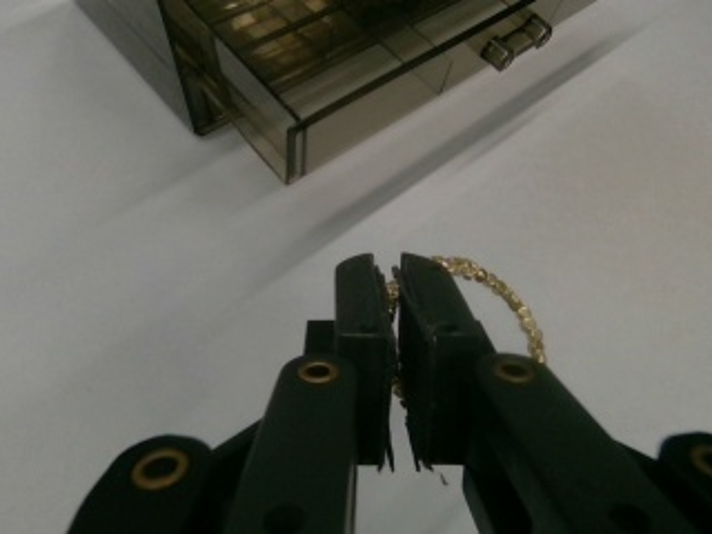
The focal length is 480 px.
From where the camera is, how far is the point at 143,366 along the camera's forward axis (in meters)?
0.172

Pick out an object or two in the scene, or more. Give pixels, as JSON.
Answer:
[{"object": "gold bracelet", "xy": [519, 310]}]

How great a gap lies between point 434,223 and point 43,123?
0.619 ft

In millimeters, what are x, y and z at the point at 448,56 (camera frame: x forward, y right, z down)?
(181, 34, -79)

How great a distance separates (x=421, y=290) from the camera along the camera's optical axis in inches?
3.58

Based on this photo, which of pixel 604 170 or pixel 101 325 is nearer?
pixel 101 325

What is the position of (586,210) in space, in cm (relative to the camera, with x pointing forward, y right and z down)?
(22.3, 10.5, -2.6)

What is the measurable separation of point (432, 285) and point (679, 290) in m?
0.166

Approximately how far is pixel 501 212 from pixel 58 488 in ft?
0.654

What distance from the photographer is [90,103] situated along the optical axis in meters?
0.230

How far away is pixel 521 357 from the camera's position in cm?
7.6

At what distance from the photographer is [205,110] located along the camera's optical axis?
21.4 centimetres

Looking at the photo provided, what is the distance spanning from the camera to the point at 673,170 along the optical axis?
23.9 centimetres

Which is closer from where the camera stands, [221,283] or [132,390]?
[132,390]

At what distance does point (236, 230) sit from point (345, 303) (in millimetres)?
127

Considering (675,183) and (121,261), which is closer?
(121,261)

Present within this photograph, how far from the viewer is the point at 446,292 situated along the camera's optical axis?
0.297ft

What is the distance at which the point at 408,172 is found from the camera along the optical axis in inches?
8.90
